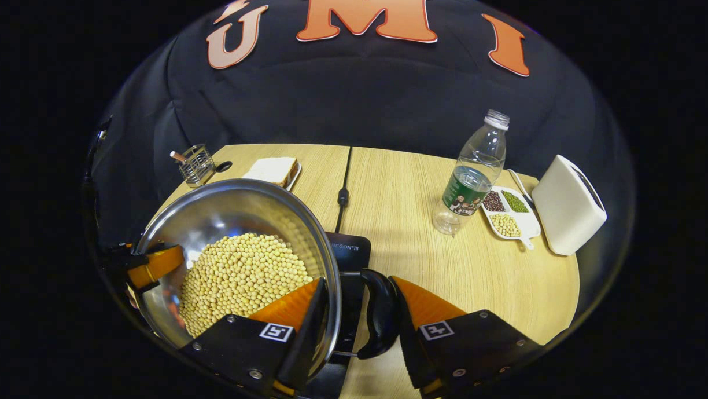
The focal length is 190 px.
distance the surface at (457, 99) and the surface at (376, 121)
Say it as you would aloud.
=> twenty-four centimetres
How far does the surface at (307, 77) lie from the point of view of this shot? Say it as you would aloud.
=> thirty-six centimetres
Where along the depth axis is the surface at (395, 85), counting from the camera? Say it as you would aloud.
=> thirty-eight centimetres
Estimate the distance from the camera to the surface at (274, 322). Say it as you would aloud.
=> seven centimetres
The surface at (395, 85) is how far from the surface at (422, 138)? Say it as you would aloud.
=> nineteen centimetres
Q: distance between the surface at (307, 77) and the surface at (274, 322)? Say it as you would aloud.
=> fifty-one centimetres
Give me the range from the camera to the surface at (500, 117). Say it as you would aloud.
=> fourteen centimetres
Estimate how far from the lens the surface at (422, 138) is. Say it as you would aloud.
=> forty-nine centimetres
